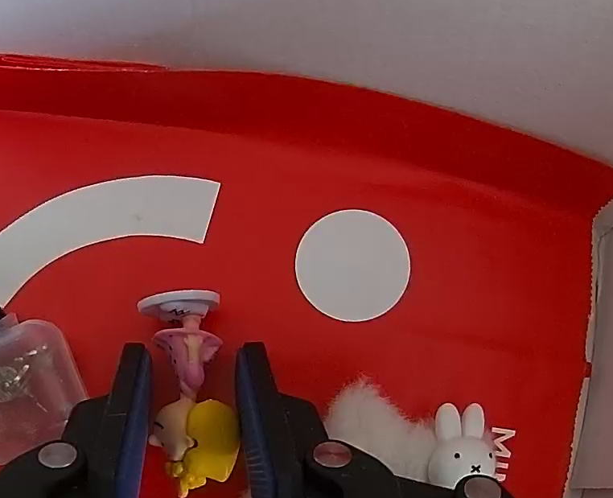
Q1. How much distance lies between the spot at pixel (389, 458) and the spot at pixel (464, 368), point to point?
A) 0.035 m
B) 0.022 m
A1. A) 0.035 m

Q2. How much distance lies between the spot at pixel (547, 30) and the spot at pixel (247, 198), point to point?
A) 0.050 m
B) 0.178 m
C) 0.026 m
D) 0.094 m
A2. D) 0.094 m

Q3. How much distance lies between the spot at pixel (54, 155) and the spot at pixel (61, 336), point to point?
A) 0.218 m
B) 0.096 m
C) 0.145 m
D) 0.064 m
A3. D) 0.064 m

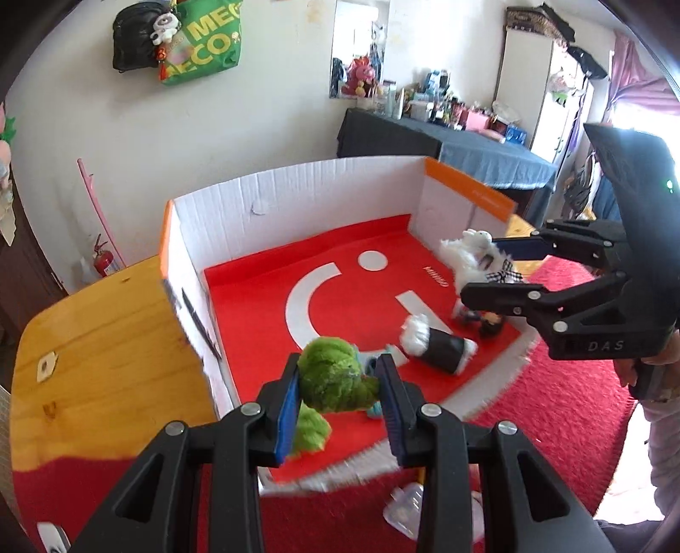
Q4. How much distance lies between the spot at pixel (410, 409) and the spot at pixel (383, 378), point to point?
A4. 0.022 m

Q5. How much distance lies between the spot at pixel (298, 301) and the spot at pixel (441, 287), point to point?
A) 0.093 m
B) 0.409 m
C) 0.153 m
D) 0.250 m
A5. C) 0.153 m

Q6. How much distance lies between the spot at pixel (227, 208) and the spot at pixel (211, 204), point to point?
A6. 0.016 m

